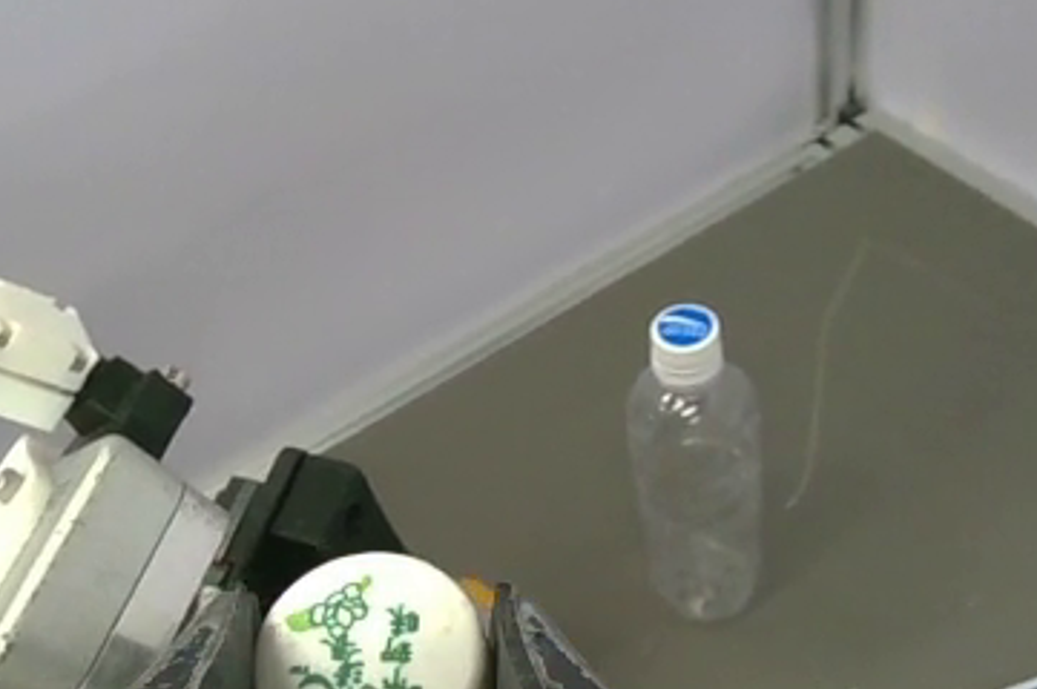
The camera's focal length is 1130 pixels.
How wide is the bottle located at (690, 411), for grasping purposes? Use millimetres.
62 mm

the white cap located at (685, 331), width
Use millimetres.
31 mm

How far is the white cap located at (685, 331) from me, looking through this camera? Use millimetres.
498 mm

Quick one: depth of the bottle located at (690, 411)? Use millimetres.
523 mm

